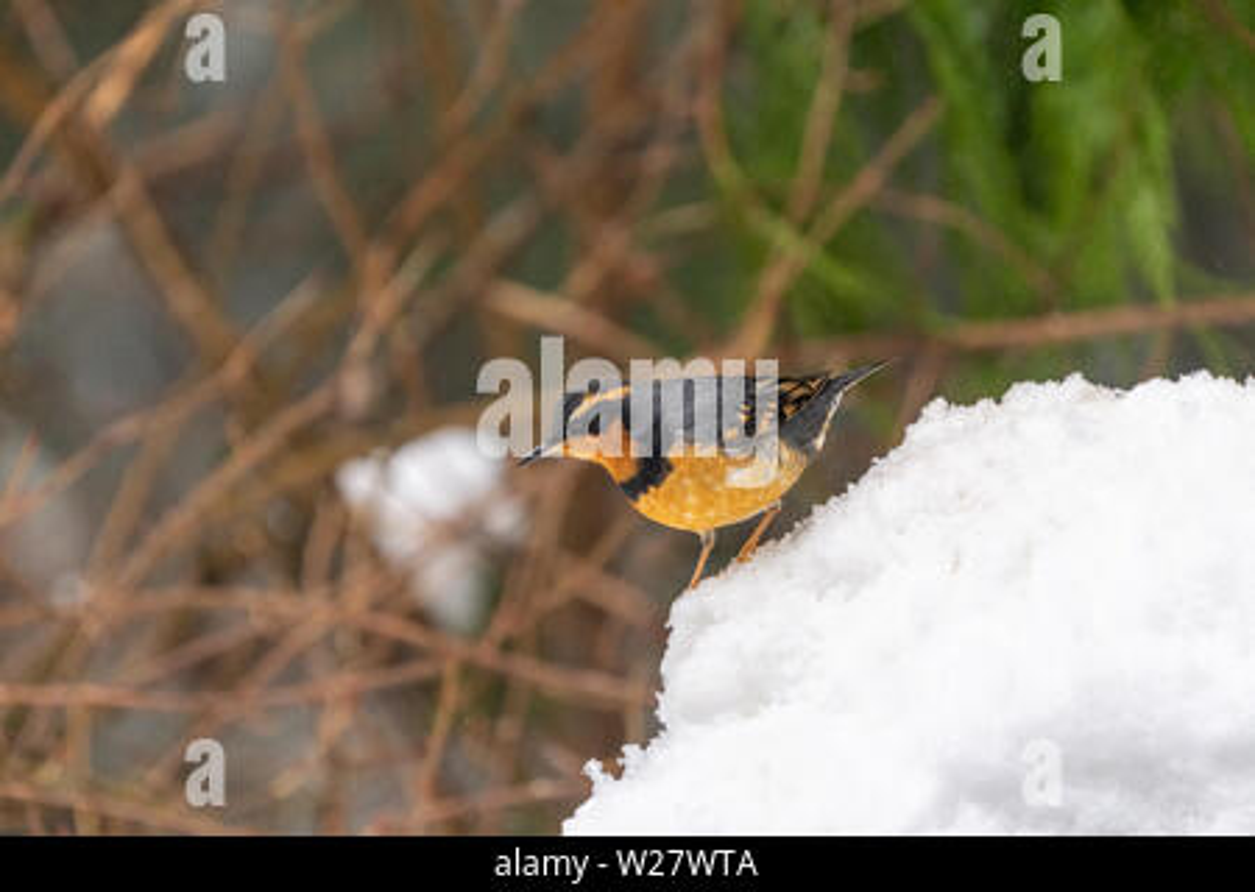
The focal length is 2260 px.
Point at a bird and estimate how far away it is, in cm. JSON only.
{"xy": [704, 444], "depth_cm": 125.6}
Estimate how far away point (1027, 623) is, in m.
1.071
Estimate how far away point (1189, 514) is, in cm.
110.2
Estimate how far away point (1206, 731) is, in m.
1.039
